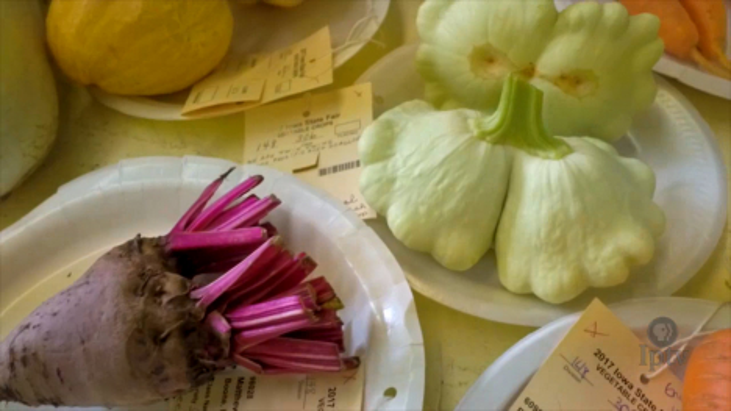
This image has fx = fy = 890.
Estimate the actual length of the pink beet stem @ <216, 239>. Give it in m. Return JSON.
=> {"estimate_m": 0.053}
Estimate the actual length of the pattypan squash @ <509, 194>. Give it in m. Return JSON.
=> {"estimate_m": 0.171}
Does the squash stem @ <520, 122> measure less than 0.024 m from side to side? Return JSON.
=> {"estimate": false}
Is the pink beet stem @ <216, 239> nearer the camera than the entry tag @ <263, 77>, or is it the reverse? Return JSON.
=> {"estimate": "pink beet stem"}
